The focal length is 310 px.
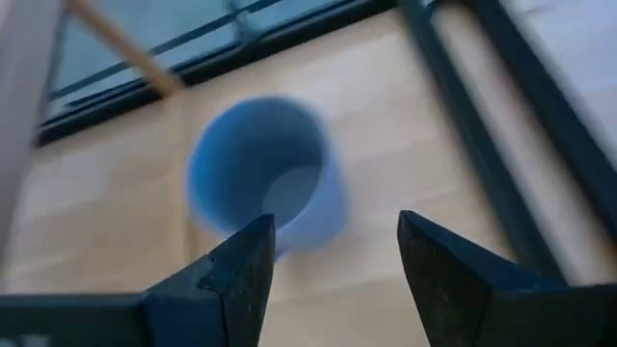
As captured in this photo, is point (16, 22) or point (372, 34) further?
point (372, 34)

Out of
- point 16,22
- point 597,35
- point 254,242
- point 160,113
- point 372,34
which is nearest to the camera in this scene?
point 254,242

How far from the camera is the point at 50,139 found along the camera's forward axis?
0.41m

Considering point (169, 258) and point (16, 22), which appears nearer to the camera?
point (16, 22)

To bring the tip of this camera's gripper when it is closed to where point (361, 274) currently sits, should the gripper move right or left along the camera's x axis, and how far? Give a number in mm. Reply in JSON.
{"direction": "right", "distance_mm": 28}

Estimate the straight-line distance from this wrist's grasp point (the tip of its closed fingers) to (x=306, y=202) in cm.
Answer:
15.2

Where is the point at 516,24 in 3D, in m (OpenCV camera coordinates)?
(0.170, -0.122, 0.255)

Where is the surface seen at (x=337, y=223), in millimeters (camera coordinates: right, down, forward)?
(23, 40, 250)

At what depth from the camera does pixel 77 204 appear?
1.155 ft

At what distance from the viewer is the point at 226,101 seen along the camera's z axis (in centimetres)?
33.5

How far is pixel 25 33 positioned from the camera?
0.578 feet

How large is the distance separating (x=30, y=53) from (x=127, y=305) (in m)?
0.21

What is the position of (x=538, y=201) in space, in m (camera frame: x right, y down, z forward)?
(0.154, 0.019, 0.208)

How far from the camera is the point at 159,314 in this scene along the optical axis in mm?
37

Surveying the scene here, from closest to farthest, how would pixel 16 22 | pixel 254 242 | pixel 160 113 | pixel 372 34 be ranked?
pixel 254 242 < pixel 16 22 < pixel 372 34 < pixel 160 113

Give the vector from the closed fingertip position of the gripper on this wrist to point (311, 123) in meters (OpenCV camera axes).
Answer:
(-0.008, -0.049, 0.088)

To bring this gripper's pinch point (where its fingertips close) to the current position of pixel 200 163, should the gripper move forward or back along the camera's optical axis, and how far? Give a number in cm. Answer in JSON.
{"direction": "forward", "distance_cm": 8.5}

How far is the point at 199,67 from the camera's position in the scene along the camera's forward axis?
1.151 ft

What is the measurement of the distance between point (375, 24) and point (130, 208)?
313 mm

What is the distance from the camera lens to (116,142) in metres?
0.37

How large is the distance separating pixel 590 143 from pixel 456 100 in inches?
3.56

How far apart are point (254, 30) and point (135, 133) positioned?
18.1 cm

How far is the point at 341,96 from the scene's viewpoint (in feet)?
0.96

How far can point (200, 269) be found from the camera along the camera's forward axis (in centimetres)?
6.6

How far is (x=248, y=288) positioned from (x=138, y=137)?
347mm

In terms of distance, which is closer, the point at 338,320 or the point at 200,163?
the point at 200,163

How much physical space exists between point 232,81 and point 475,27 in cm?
24.1
